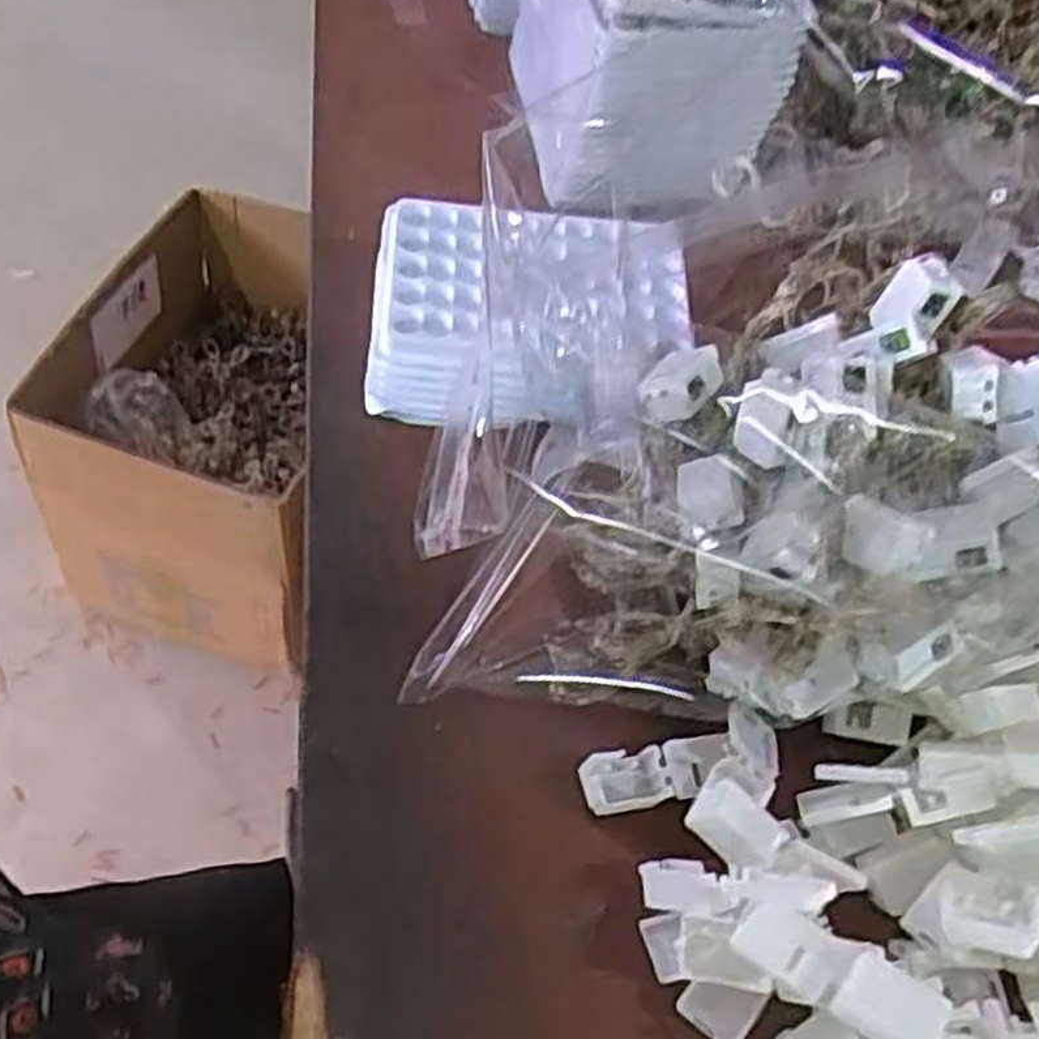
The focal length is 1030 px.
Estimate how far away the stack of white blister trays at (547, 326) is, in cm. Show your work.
Opposite edges: (369, 318), (691, 316)
Actual span ~ 13.3 cm
Span in pixels = sqrt((691 - 369)**2 + (318 - 316)**2) = 322 px
Depth = focal length * actual span / span in pixels = 1030 * 13.3 / 322 = 42.5 cm
